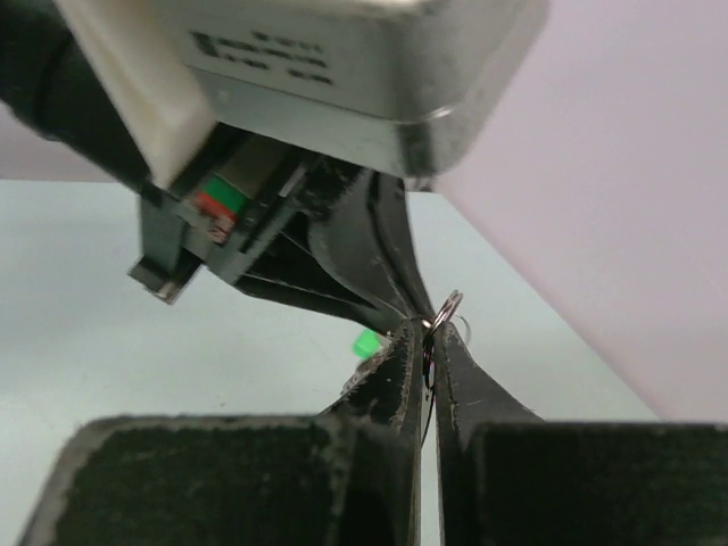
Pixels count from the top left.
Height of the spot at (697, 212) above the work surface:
234 mm
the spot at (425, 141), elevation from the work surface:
353 mm
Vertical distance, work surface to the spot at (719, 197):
263 mm
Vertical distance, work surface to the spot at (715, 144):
309 mm
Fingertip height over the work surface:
279 mm
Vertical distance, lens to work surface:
373 mm
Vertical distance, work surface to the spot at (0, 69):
312 mm
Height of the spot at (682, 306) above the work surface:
132 mm
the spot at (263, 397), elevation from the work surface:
0 mm
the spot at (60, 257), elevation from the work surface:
0 mm
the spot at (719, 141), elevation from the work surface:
314 mm
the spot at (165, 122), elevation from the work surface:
334 mm
